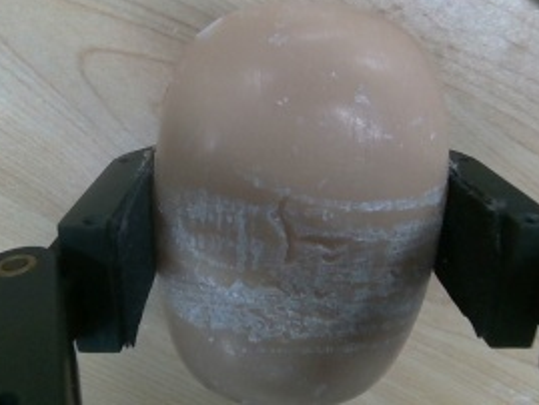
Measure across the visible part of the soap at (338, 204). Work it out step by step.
Actual size ≈ 5.3 cm
Edges: (156, 199), (442, 207)
Size in the image = √((442 - 156)² + (207 - 199)²) = 286 px
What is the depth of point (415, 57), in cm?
7.7
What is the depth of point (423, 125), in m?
0.074
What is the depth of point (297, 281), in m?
0.076
